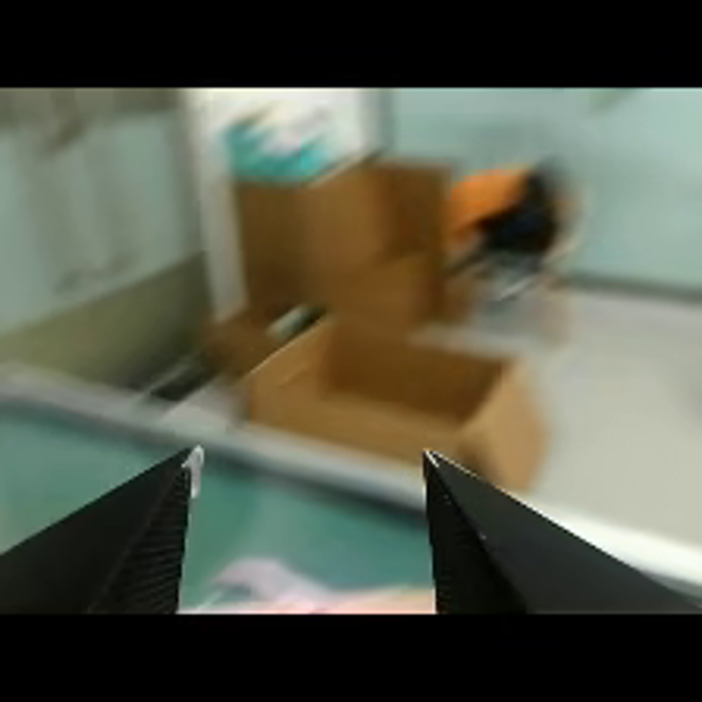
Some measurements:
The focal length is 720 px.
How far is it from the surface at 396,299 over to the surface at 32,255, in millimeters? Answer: Roughly 701 millimeters.
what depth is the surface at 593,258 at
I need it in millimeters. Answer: Roughly 1540 millimeters.
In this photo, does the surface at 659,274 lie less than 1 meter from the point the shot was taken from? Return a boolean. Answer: False
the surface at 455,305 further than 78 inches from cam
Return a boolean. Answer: False
